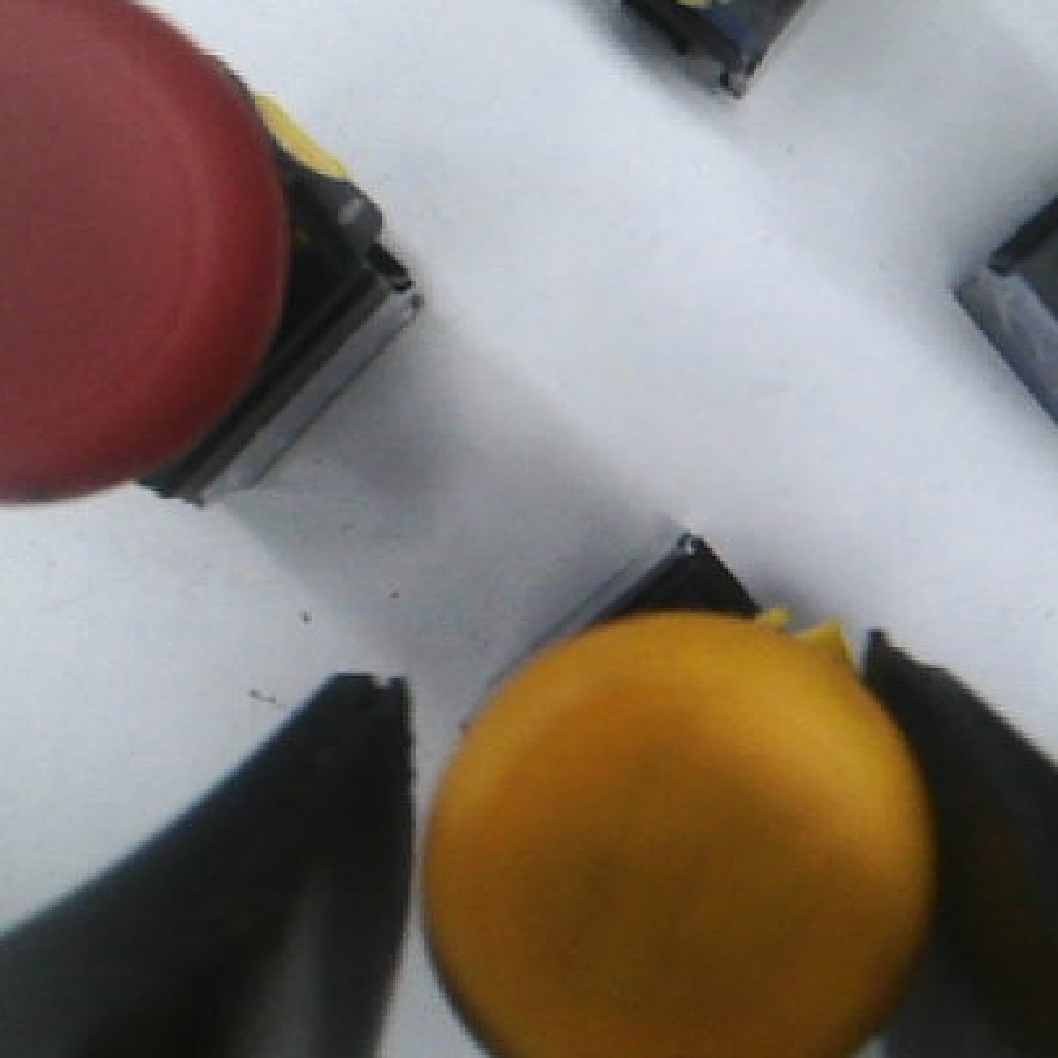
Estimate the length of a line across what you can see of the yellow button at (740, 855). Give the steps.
True size ≈ 3.7 cm
Endpoints: (425, 879), (931, 842)
Size in pixels = √((931 − 425)² + (879 − 842)²) = 507 px
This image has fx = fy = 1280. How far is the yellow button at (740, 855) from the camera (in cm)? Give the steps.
Distance from the camera = focal length × true size ÷ size in pixels = 1280 × 3.7 ÷ 507 = 9.3 cm
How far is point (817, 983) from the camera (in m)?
0.093
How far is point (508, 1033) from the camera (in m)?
0.092
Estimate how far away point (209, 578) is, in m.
0.166
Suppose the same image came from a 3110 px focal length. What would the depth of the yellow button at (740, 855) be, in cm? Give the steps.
Distance from the camera = focal length × true size ÷ size in pixels = 3110 × 3.7 ÷ 507 = 22.7 cm
